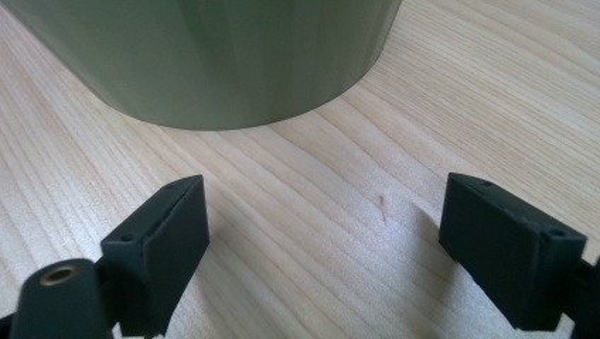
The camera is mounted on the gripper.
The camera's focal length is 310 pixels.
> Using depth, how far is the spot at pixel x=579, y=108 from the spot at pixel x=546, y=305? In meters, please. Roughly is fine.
0.11 meters.
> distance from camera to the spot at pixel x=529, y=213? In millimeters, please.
66 millimeters.
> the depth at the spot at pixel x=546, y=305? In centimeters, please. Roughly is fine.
6 centimeters.
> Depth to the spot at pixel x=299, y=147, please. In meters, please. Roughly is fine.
0.12 meters.
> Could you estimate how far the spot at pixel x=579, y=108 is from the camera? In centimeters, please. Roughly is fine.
13 centimeters.
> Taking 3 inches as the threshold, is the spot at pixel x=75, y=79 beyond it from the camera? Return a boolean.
True
